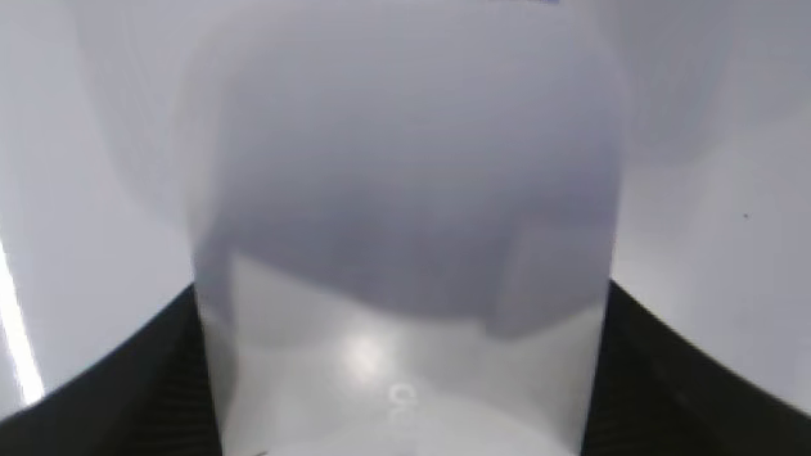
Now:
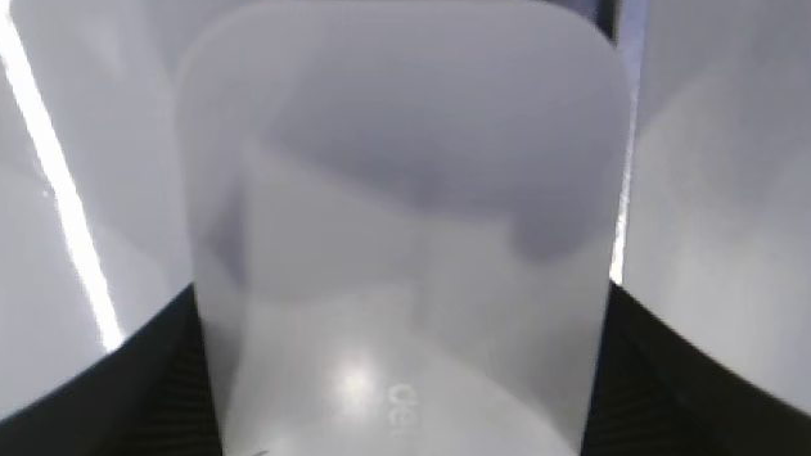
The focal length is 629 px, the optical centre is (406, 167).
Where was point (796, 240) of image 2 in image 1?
[666, 163]
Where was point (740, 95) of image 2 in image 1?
[620, 60]
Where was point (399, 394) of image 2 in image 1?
moved
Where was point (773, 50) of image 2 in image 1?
[636, 31]
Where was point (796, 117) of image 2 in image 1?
[655, 75]
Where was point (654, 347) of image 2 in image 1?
on the gripper
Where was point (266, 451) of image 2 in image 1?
moved
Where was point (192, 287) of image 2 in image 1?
on the gripper
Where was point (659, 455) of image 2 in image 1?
on the gripper
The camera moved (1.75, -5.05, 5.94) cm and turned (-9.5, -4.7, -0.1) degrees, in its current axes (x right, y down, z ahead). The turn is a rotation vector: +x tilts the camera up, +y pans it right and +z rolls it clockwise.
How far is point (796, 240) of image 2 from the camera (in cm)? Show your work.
Match in image 1: (666, 163)
Lens distortion: small
Corrected for the turn = (666, 163) rotated by (9.5, 4.7, 0.1) degrees = (733, 56)
Parallax in y = 56 - 240 = -184 px
Pixels from centre = 56 - 167 = -111 px
Depth = (focal length * move down - pixels from centre * move ahead) / parallax = (629 * (-5.05) - (-111) * 5.94) / (-184) = (-3176.45 - (-659.34)) / (-184) = -2517.11 / (-184) = 13.7 cm
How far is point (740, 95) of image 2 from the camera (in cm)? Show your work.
Match in image 1: (620, 60)
Lens distortion: small
Corrected for the turn = (620, 60) rotated by (9.5, 4.7, 0.1) degrees = (691, -57)
Parallax in y = -57 - 95 = -152 px
Pixels from centre = -57 - 167 = -224 px
Depth = (focal length * move down - pixels from centre * move ahead) / parallax = (629 * (-5.05) - (-224) * 5.94) / (-152) = (-3176.45 - (-1330.56)) / (-152) = -1845.89 / (-152) = 12.1 cm
